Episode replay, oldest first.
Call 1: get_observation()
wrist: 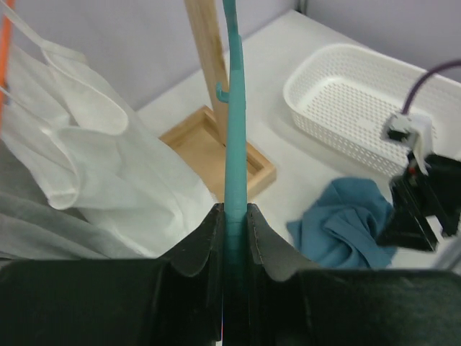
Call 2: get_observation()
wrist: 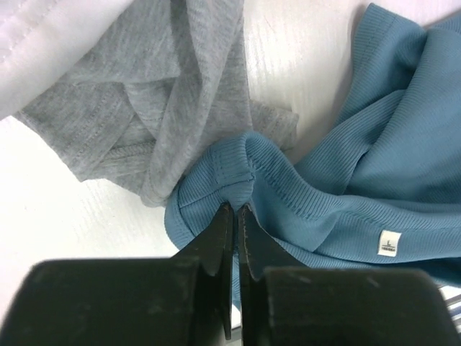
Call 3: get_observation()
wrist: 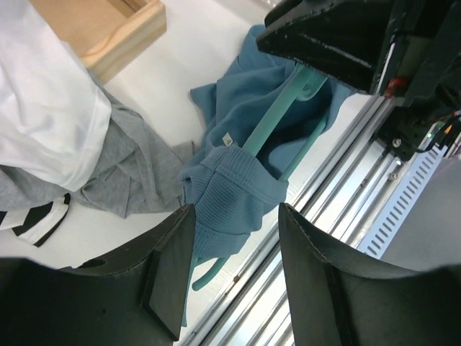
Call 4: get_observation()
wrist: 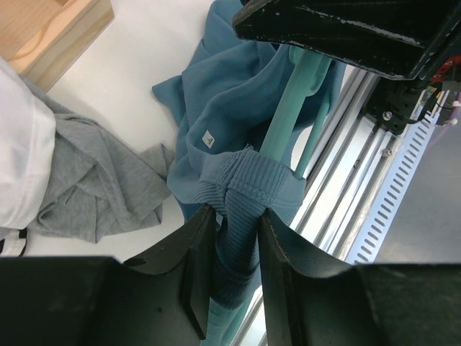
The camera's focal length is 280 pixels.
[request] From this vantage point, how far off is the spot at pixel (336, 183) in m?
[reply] 0.385 m.
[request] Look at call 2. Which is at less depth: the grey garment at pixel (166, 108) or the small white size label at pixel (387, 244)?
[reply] The grey garment, I think.
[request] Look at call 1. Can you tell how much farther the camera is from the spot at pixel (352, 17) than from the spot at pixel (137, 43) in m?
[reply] About 0.147 m further away.
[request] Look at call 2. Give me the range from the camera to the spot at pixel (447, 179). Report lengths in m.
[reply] 0.171 m, roughly.
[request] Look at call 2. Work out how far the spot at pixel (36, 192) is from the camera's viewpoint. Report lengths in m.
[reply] That's 0.160 m.
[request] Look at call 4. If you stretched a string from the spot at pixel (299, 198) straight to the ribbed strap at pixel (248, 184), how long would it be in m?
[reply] About 0.038 m, straight-line.
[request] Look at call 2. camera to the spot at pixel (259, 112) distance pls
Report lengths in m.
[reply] Approximately 0.163 m.
